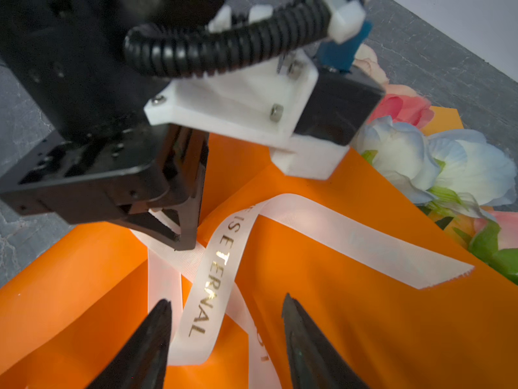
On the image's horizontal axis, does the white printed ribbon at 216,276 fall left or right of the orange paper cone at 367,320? left
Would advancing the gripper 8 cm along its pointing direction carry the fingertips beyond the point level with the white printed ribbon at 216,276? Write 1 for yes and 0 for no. 1
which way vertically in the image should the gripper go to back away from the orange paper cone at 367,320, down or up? up
